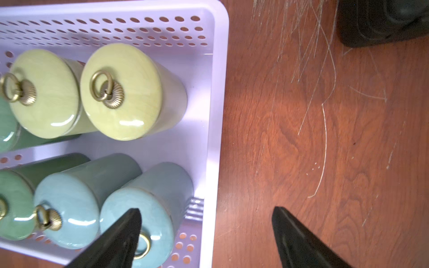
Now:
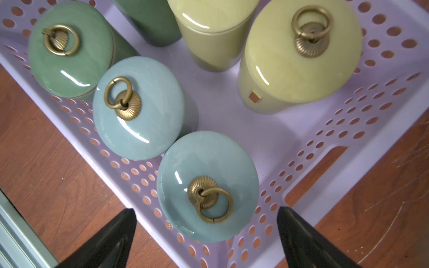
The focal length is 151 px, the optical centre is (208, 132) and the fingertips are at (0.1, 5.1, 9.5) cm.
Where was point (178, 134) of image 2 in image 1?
[96, 204]
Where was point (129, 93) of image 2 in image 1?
[45, 213]
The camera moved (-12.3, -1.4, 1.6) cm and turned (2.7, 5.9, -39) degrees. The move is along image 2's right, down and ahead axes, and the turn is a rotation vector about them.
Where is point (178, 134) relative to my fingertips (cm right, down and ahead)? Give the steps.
Match in image 1: (96, 204)
Lens distortion: small
With the camera's turn undone = (96, 204) rotated by (-2.7, -5.9, 39) degrees = (43, 117)
Parallax in x = 43 - 178 = -135 px
Pixels from centre = 43 - 208 = -165 px
Depth = (focal length * move right - pixels from centre * move ahead) / parallax = (151 * (-12.3) - (-165) * 1.6) / (-135) = (-1857.3 - (-264)) / (-135) = -1593.3 / (-135) = 11.8 cm
Right of the camera = (x - centre x) * depth / focal length = (178 - 208) * 11.8 / 151 = -2.3 cm
Down from the camera = (y - centre y) * depth / focal length = (134 - 132) * 11.8 / 151 = 0.2 cm
Offset = (right, down, depth) - fingertips = (-2.3, 0.2, 11.8) - (0.1, 5.1, 9.5) = (-2.4, -4.9, 2.3) cm
Between the fingers? no
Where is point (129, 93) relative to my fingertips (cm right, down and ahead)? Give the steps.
Match in image 1: (45, 213)
Lens distortion: small
With the camera's turn undone = (45, 213) rotated by (-2.7, -5.9, 39) degrees = (-15, 88)
Parallax in x = -15 - 129 = -144 px
Pixels from centre = -15 - 208 = -223 px
Depth = (focal length * move right - pixels from centre * move ahead) / parallax = (151 * (-12.3) - (-223) * 1.6) / (-144) = (-1857.3 - (-356.8)) / (-144) = -1500.5 / (-144) = 10.4 cm
Right of the camera ~ -5.4 cm
Down from the camera ~ -2.5 cm
Offset = (right, down, depth) - fingertips = (-5.4, -2.5, 10.4) - (0.1, 5.1, 9.5) = (-5.5, -7.6, 0.9) cm
Between the fingers? no
